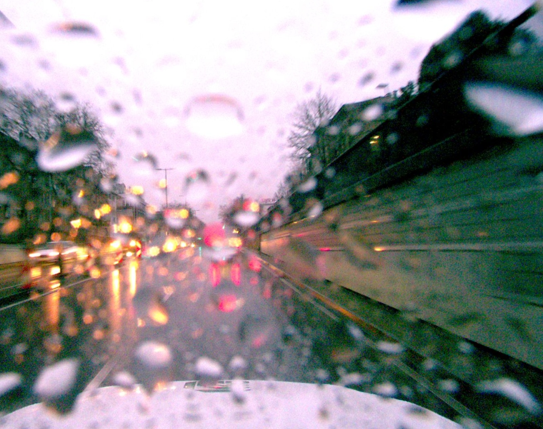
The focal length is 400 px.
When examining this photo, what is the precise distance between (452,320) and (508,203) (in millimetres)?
1659

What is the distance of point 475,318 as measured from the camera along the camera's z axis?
488cm

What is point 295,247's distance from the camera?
51.8ft

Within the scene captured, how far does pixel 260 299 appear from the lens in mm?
9083

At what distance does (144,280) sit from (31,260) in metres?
14.5

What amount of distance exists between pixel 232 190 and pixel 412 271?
220 feet

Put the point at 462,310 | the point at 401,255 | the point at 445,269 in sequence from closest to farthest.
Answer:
the point at 462,310 < the point at 445,269 < the point at 401,255

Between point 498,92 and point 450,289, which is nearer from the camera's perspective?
point 498,92

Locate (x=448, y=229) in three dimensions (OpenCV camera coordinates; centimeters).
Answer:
(217, 20, 545)

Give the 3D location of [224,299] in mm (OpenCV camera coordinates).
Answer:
(-2754, 4742, 22310)

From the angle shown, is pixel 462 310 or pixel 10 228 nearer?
pixel 462 310

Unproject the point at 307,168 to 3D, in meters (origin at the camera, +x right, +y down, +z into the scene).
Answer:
(3.16, -4.36, 39.58)

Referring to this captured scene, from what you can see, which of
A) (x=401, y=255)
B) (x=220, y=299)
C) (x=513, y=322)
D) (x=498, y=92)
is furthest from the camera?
(x=220, y=299)

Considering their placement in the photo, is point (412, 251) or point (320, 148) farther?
point (320, 148)

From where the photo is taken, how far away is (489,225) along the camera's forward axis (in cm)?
469

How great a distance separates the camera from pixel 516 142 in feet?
14.1

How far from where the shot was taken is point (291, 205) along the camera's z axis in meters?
17.5

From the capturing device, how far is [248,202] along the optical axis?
239 feet

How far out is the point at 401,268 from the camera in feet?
22.1

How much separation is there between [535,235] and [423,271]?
6.46 ft

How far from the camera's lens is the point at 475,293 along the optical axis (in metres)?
4.85

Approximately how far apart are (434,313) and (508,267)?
149 centimetres

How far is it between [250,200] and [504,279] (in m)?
68.9
